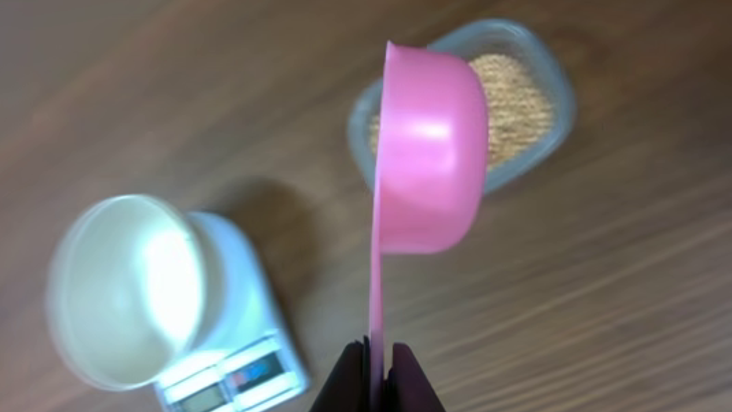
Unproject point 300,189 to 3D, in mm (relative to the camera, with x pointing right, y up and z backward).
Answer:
(-67, 17, -460)

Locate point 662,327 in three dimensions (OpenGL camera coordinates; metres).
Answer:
(0.231, -0.094, -0.335)

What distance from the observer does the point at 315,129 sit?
0.46m

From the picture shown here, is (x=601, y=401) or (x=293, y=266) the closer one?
(x=601, y=401)

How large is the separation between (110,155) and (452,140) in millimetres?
558

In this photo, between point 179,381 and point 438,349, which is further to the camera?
point 179,381

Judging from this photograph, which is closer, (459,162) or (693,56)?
(459,162)

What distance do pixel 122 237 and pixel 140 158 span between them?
135mm

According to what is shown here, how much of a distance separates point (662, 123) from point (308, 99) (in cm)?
32.7

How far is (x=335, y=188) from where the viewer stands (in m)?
0.45

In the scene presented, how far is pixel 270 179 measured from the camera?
1.554 feet

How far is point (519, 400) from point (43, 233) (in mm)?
605

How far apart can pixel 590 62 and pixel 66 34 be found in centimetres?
66.1

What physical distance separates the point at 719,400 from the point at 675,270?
0.10m

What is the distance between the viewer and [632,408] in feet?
1.11

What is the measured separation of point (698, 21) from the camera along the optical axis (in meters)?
0.35

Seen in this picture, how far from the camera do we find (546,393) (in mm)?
360

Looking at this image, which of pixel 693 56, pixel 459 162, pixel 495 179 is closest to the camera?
pixel 459 162

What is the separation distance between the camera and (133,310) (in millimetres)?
459

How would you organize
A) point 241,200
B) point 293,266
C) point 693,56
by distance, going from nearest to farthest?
point 693,56
point 293,266
point 241,200

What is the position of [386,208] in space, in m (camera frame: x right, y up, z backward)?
(0.006, -0.001, -0.124)

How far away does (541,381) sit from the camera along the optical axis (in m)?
0.36

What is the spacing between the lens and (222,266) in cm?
41.5
